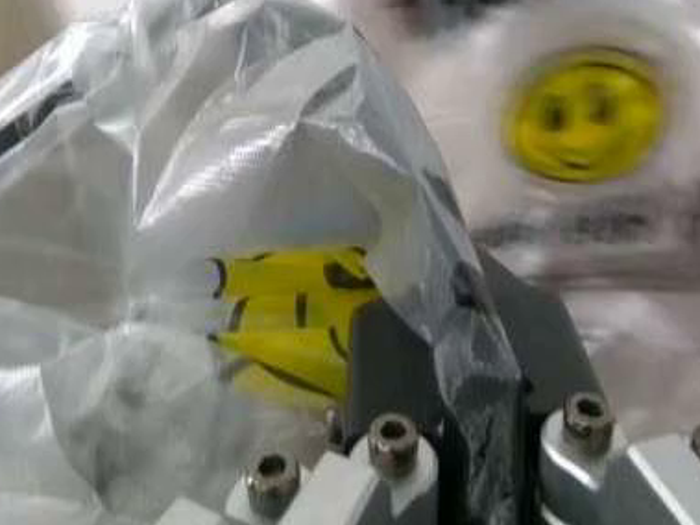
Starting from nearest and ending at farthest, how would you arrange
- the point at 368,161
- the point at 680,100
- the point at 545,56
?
the point at 368,161 → the point at 680,100 → the point at 545,56

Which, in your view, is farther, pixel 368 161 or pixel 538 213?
pixel 538 213

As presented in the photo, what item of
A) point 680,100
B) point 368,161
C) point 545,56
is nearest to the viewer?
point 368,161

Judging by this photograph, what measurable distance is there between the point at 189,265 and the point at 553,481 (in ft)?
0.31

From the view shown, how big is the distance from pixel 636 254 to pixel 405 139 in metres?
0.31

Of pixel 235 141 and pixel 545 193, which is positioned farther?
pixel 545 193

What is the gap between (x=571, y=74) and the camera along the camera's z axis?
387mm

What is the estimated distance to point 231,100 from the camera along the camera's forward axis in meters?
0.15

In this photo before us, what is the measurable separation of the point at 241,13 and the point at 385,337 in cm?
8.0

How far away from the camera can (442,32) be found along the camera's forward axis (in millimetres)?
452

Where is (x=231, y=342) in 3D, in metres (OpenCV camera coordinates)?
(-0.026, 0.014, 0.136)

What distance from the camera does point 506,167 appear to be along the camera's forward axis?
0.44 metres

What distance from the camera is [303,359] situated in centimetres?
12.6

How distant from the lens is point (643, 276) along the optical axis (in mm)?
380

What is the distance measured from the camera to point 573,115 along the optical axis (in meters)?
0.39

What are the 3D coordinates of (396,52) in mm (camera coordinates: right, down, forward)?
(37, -123, 470)

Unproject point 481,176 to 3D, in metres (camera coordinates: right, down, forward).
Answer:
(0.103, -0.050, 0.463)

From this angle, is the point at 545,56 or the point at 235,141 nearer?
the point at 235,141

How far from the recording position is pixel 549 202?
42.3 centimetres

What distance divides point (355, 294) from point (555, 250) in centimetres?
32.9

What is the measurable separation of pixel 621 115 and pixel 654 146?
0.082ft

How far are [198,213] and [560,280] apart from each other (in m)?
0.34

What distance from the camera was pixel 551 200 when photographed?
16.58 inches
